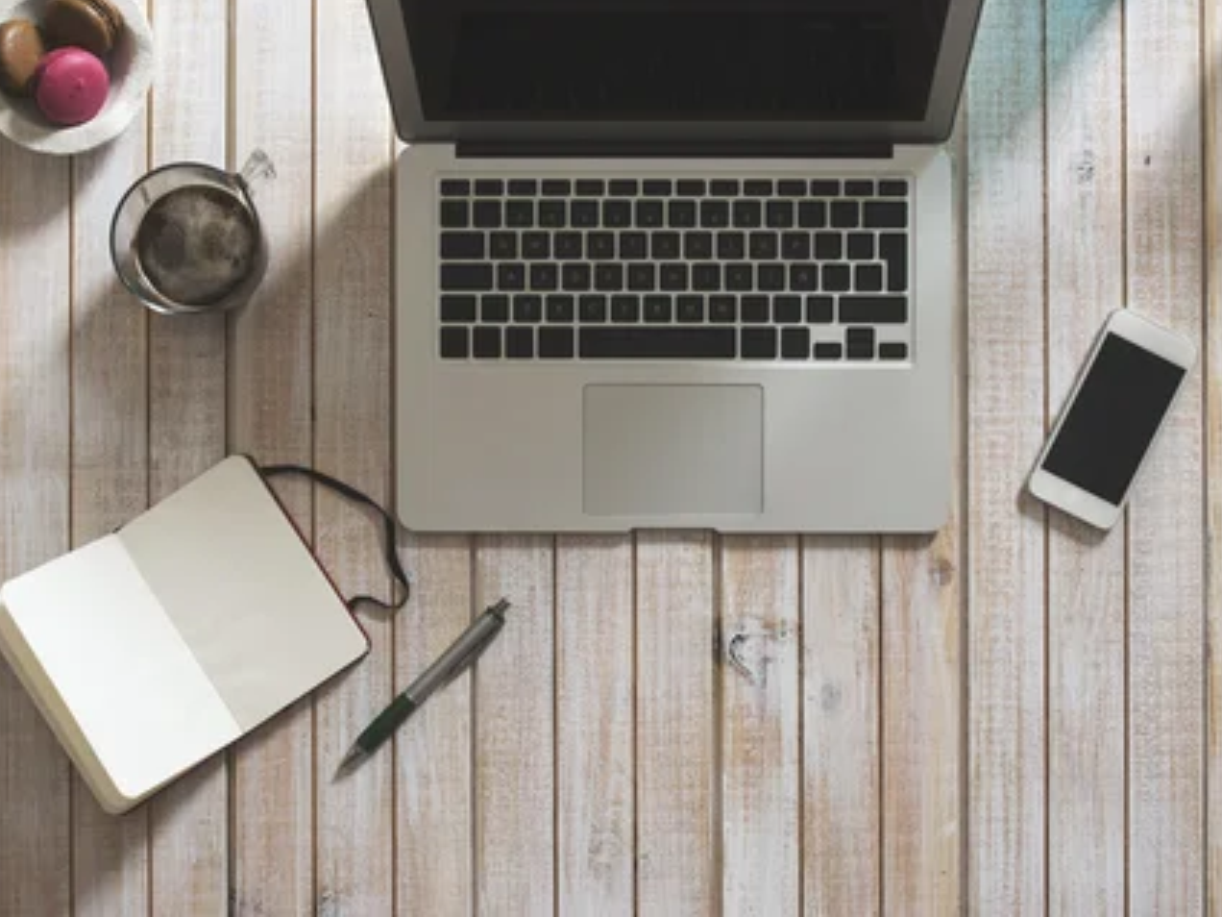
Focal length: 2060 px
Q: longest dimension the laptop keyboard
Answer in a sentence.
A: Lengthwise, the laptop keyboard comes in at around 267 mm.
Q: Not the length, the width: how wide is the pen? Answer in a sentence.
A: The real width of the pen is roughly 13 mm.
Q: How long is the white smartphone at its longest point? Answer in a sentence.
A: Judging from the image, the white smartphone is about 122 mm long.
